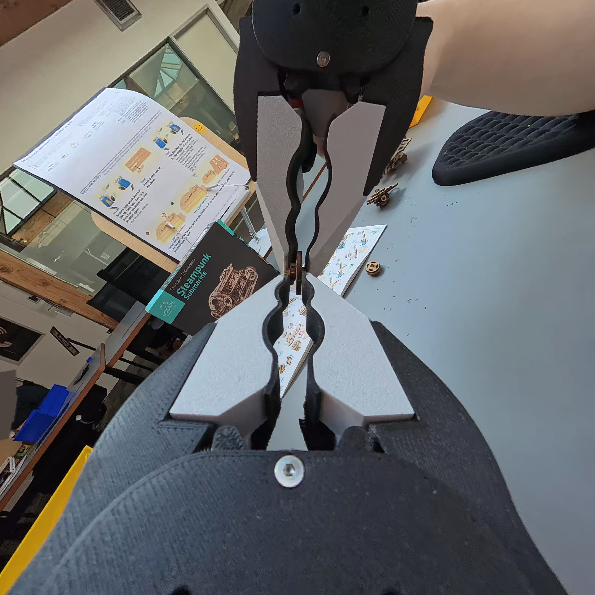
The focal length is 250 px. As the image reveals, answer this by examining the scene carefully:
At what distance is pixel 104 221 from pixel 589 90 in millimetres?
707

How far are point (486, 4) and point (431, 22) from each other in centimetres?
12.7

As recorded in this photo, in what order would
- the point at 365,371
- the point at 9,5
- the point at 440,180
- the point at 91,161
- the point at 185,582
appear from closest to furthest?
1. the point at 185,582
2. the point at 365,371
3. the point at 440,180
4. the point at 91,161
5. the point at 9,5

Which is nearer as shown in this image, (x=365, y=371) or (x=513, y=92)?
(x=365, y=371)

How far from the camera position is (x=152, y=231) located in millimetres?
539

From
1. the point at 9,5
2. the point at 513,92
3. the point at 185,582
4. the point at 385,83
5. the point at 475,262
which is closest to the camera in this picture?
the point at 185,582

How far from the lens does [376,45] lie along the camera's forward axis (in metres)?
0.110

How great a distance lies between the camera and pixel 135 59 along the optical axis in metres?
3.478

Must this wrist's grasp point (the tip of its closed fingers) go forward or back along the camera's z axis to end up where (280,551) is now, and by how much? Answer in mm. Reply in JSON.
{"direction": "back", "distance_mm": 112}

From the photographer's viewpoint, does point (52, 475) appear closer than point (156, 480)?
No

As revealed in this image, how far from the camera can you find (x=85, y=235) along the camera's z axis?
358.2 centimetres

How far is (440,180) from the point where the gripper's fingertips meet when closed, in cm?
32.6

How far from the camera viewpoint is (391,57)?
0.363 ft

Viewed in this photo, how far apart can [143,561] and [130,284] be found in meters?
1.452

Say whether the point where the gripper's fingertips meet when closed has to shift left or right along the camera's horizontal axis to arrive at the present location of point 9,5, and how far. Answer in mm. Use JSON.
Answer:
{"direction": "left", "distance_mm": 3155}

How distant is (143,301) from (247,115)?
55.94 inches

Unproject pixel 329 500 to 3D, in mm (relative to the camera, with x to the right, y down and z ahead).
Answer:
(6, 37, 46)

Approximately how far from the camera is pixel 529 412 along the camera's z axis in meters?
0.173

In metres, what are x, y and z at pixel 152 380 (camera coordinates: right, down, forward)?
(-0.043, 0.024, 0.073)

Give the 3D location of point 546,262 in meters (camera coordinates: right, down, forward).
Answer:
(0.217, -0.030, 0.217)

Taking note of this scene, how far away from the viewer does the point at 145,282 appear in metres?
1.290

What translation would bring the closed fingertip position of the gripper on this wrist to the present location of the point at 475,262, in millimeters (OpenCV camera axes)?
(187, -22, 108)

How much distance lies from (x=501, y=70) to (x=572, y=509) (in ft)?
0.976

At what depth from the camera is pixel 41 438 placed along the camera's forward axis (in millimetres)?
1449

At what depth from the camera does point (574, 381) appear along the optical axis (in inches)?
6.57

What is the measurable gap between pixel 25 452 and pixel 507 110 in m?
2.524

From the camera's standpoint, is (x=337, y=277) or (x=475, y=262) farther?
(x=337, y=277)
